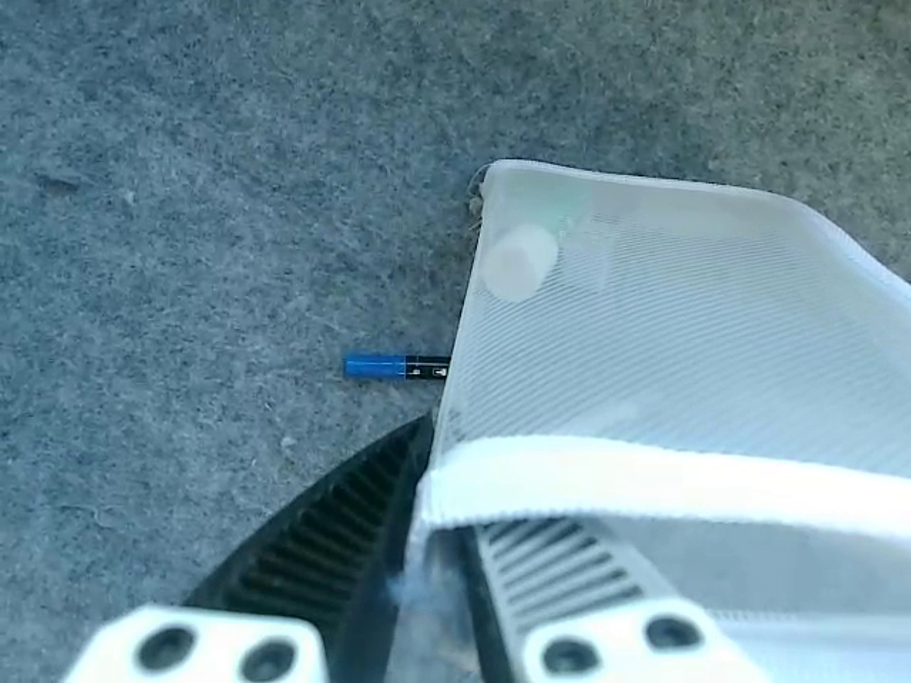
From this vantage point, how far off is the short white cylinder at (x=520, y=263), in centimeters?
I'd estimate 25.4 cm.
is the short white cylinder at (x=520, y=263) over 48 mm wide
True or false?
False
